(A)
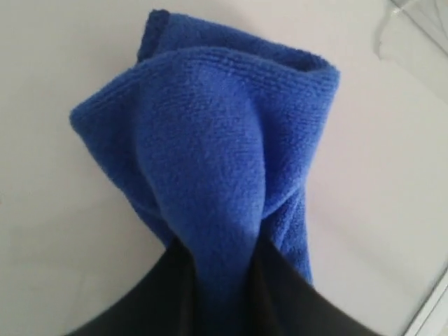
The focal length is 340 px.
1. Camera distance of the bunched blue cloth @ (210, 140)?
The depth is 8.6 centimetres.
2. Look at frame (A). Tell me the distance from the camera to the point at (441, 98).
I'd estimate 15.0 centimetres.
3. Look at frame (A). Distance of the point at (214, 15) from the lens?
Maybe 12.9 centimetres.
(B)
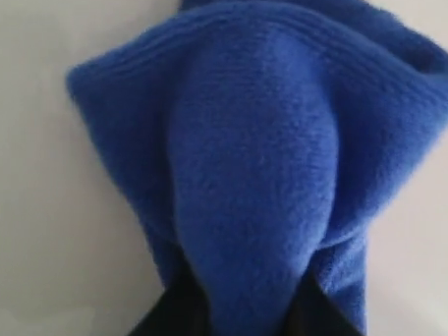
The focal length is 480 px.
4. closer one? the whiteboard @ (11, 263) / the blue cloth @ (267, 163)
Pretty sure it's the blue cloth.
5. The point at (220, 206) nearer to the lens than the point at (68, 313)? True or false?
True
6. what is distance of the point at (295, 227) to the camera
Looks like 8.7 centimetres.
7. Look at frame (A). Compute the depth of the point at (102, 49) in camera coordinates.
Around 12.1 centimetres.
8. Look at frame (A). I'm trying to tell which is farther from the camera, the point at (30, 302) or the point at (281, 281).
The point at (30, 302) is deeper.
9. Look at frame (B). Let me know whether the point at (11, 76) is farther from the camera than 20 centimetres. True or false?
False
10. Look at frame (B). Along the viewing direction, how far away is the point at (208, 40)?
Around 9.2 centimetres.
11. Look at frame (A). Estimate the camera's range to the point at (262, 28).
Approximately 13.3 centimetres.
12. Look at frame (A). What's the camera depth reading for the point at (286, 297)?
It's 7.4 centimetres away.
